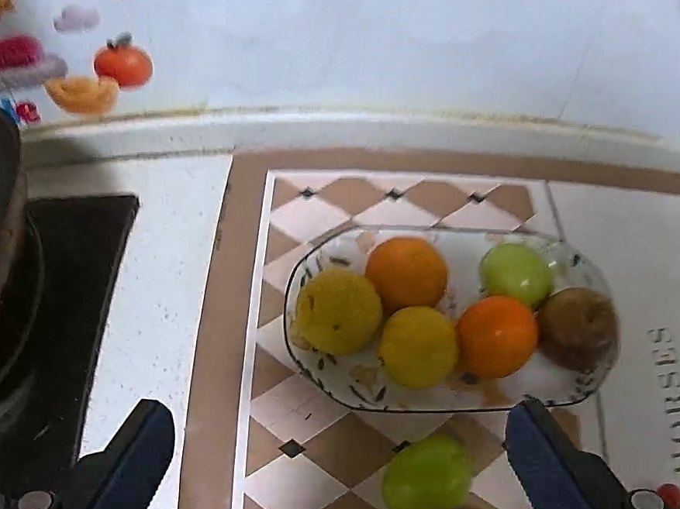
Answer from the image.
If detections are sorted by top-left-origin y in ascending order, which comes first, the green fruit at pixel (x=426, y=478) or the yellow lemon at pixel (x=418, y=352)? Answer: the yellow lemon
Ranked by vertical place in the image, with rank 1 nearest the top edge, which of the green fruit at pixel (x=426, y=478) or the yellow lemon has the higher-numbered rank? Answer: the green fruit
